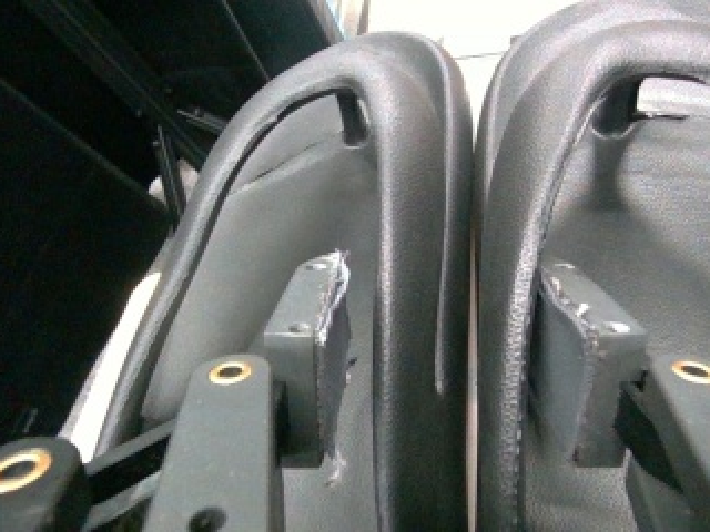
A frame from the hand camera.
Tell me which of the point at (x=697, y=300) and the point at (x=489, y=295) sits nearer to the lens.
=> the point at (x=489, y=295)
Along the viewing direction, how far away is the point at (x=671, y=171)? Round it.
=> about 5 inches
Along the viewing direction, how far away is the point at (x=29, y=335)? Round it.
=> about 44 inches
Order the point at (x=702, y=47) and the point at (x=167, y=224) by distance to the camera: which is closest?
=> the point at (x=702, y=47)
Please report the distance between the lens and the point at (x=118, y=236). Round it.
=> about 51 inches
